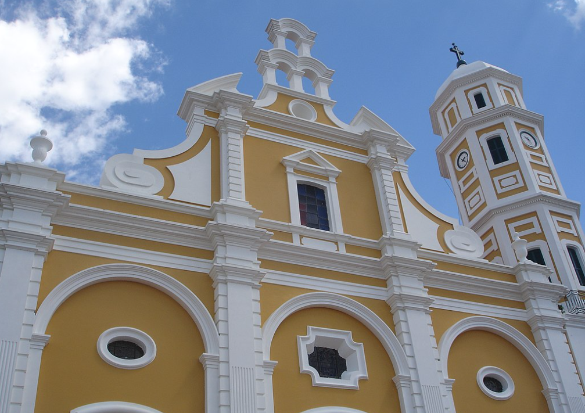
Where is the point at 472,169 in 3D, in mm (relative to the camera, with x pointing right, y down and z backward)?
(5895, -1221, -21969)

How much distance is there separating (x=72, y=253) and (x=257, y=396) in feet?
13.9

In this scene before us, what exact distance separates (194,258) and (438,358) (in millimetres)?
5618

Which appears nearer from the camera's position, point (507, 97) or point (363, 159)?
point (363, 159)

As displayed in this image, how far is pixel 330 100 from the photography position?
60.0ft

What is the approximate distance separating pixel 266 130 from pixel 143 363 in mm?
6946

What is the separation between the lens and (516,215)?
20062 mm

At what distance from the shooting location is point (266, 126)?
16.5 meters

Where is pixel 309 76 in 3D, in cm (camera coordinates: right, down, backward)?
(50, -372, -1923)

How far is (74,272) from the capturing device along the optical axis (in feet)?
39.4

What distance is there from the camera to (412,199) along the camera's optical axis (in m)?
17.4

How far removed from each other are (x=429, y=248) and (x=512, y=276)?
2.31 m

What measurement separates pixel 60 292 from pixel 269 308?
13.1ft

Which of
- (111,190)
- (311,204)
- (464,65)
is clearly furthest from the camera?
(464,65)

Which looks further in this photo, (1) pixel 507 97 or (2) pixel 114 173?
(1) pixel 507 97

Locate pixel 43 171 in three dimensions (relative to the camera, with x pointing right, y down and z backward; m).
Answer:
(-4.68, -0.67, -12.55)

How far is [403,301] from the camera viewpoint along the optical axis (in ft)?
47.8

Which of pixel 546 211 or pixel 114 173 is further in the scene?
pixel 546 211

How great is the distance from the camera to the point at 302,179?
16.0 meters

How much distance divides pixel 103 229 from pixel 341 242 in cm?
530

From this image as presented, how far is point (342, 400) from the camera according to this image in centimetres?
1297

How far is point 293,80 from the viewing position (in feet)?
60.4

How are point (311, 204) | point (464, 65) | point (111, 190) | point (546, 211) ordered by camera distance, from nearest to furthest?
point (111, 190) → point (311, 204) → point (546, 211) → point (464, 65)
